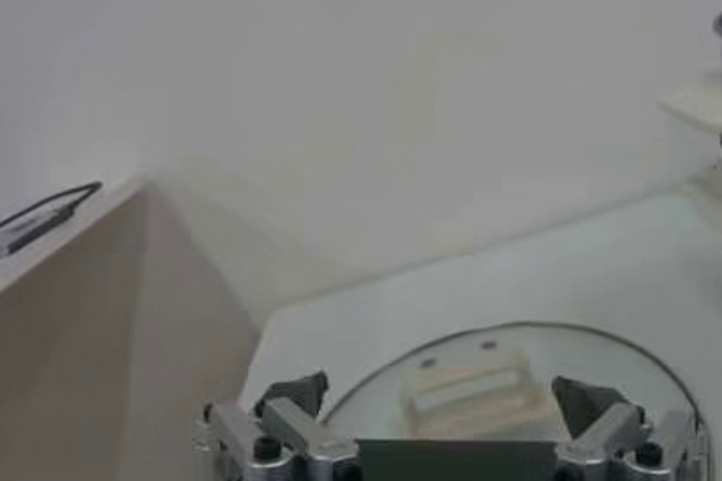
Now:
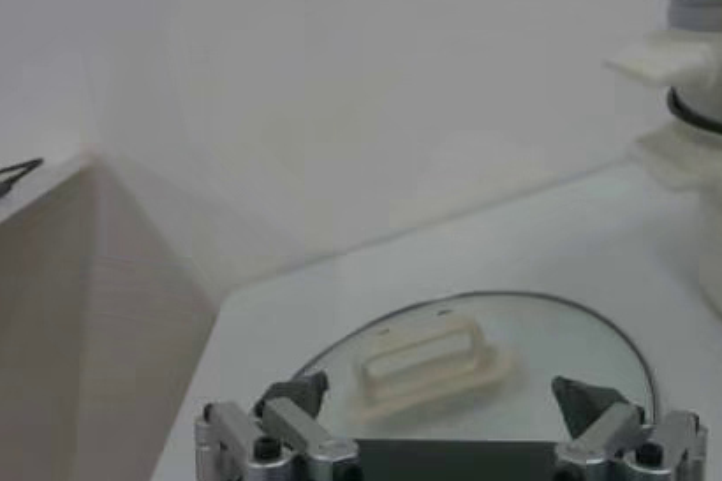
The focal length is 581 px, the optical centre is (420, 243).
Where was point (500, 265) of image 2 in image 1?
[544, 295]
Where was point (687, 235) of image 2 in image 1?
out of view
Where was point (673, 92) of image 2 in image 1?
out of view
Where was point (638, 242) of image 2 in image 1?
[685, 275]
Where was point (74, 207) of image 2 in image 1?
[128, 227]
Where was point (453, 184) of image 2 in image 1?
[495, 210]
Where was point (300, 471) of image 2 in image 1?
on the gripper
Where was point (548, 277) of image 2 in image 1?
[593, 309]
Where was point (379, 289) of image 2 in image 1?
[421, 316]
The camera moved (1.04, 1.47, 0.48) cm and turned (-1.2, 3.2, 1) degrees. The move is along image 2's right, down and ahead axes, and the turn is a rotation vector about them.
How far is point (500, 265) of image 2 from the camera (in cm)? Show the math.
Same point in image 1: (544, 295)
Lens distortion: small
With the camera's turn undone = (544, 295) rotated by (1.2, -3.2, -1) degrees = (511, 280)
Parallax in y = 280 - 265 = 15 px
Pixels from centre = 280 - 243 = 37 px
Depth = (focal length · move down - pixels from centre · move ahead) / parallax = (581 · 1.47 - 37 · 0.48) / 15 = (854.07 - 17.76) / 15 = 836.31 / 15 = 55.8 cm
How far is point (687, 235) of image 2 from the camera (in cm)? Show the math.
Same point in image 1: out of view, so can't triangulate
Depth ≈ 49.7 cm
